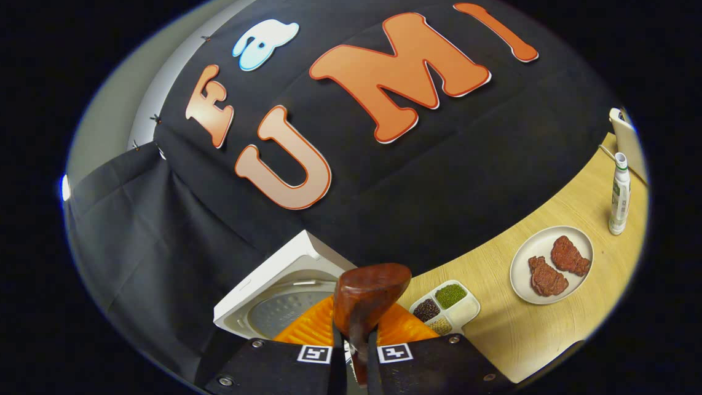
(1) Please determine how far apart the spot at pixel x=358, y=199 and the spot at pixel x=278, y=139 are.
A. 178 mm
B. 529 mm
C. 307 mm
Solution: C
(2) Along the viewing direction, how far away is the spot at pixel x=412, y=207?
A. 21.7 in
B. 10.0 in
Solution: A
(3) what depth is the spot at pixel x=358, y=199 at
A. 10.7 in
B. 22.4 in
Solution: B
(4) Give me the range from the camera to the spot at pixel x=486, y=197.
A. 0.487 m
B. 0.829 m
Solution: A
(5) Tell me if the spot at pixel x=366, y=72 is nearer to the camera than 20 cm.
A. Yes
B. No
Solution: B
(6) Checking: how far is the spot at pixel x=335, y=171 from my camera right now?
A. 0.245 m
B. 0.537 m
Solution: B
